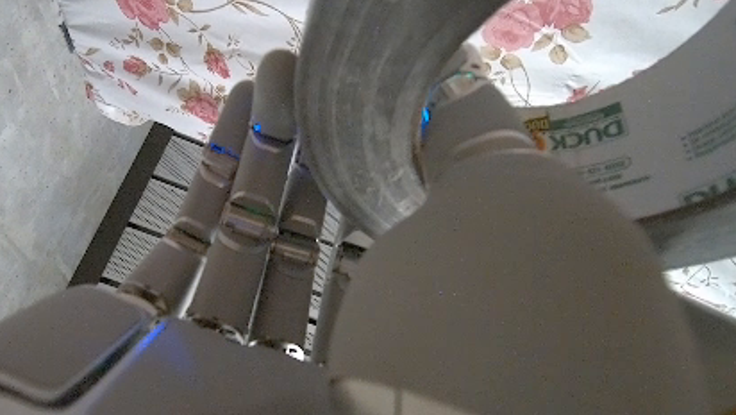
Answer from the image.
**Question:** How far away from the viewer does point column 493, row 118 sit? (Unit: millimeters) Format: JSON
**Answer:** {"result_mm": 94}

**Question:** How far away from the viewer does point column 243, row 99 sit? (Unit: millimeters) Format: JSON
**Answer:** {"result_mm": 133}

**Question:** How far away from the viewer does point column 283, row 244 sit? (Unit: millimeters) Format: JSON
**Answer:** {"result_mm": 124}

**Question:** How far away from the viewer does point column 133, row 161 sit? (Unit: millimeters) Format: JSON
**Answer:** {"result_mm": 1333}

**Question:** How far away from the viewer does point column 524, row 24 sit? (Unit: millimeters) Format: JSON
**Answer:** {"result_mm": 473}

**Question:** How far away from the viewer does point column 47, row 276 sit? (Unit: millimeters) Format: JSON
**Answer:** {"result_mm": 948}

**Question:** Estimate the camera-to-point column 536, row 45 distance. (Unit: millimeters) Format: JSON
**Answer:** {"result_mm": 488}

